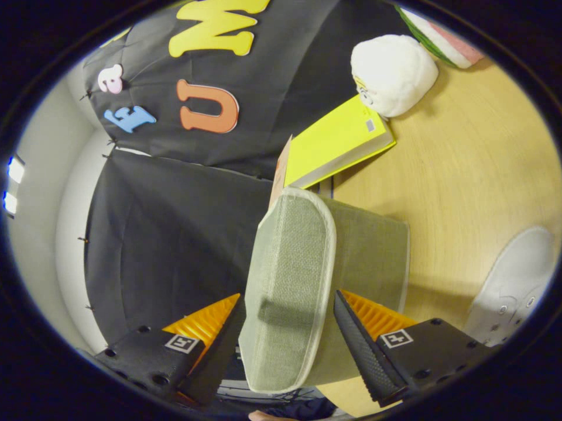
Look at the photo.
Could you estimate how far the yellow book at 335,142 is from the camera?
Its depth is about 0.327 metres.
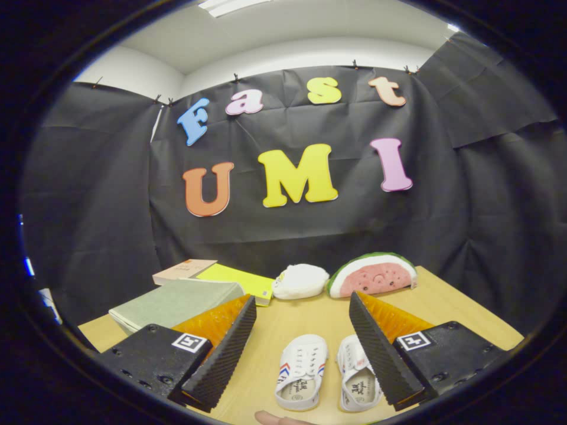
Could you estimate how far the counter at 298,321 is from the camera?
Its depth is about 0.397 metres.
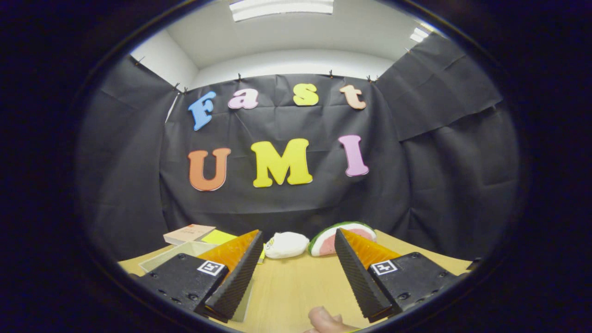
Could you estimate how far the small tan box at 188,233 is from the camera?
Its depth is about 0.457 metres.
